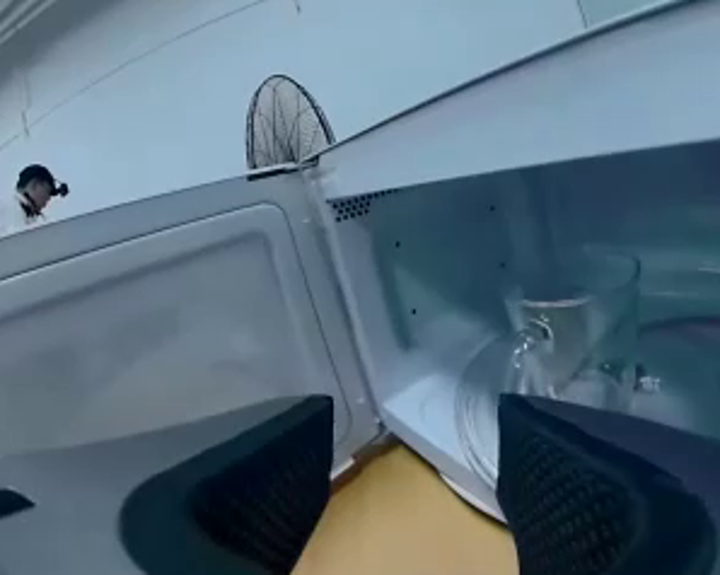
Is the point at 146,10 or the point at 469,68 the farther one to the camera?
the point at 146,10

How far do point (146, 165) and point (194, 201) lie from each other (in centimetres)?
231.5

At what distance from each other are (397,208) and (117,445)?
26.7cm

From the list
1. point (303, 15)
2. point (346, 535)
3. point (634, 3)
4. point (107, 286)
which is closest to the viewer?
point (107, 286)

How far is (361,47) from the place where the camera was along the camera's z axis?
1573 millimetres

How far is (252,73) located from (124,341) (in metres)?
1.993

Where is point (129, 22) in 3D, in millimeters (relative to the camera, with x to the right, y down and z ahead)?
(-1579, -1618, 1816)

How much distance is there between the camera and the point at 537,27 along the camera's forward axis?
1290 mm

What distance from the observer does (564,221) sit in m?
0.383

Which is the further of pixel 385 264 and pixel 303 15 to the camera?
pixel 303 15

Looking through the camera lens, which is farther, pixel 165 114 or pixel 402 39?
pixel 165 114

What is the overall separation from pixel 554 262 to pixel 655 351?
192 mm

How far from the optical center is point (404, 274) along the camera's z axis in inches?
12.84

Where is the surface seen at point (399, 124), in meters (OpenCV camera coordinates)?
(0.018, -0.076, 0.158)

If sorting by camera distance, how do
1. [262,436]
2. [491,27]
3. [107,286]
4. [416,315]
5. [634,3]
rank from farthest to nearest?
[491,27], [634,3], [416,315], [107,286], [262,436]

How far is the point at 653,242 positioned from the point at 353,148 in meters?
0.325

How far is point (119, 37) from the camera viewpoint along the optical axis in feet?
6.097

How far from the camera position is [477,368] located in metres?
0.311

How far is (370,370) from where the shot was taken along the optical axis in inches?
12.16

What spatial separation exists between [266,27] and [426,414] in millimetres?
2106

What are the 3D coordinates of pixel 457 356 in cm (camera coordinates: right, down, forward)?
(9.1, 6.7, 34.0)

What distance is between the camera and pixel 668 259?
29.2cm

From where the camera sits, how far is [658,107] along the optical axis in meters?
0.061
